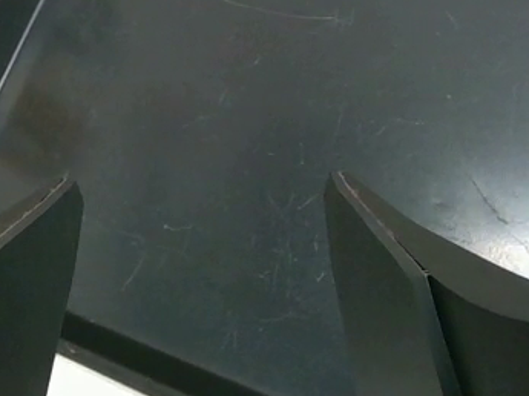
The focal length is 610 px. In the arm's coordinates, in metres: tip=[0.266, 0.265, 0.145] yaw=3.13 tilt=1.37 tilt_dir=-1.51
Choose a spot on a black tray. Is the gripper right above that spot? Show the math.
Black tray: at (190, 56)
Spot straight below the gripper: (312, 287)
Error right in the image: about -0.054 m
Error up in the image: about 0.124 m
Image right, in the arm's axes = (cos(yaw), sin(yaw)) = (cos(3.13), sin(3.13)) = (-1.000, 0.012)
Image up, in the arm's axes = (-sin(yaw), cos(yaw)) = (-0.012, -1.000)
Move = error right * image right + error up * image up = -0.054 * (-1.000, 0.012) + 0.124 * (-0.012, -1.000) = (0.053, -0.125) m
Goal = tip + move = (0.266, 0.265) + (0.053, -0.125) = (0.319, 0.140) m
Length of the move = sqrt(0.053^2 + (-0.125)^2) = 0.136 m
Lined up (within 0.02 m)? 0.136 >= 0.02, so no
